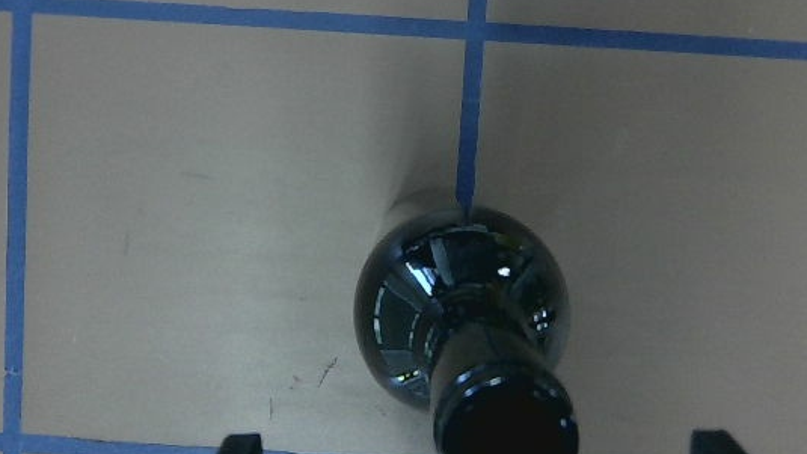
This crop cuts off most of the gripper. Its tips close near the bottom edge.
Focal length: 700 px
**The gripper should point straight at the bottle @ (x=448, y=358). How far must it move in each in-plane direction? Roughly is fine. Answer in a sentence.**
For the TCP to aim directly at the bottle @ (x=448, y=358), the required in-plane correction is 0.01 metres left and 0.02 metres up.

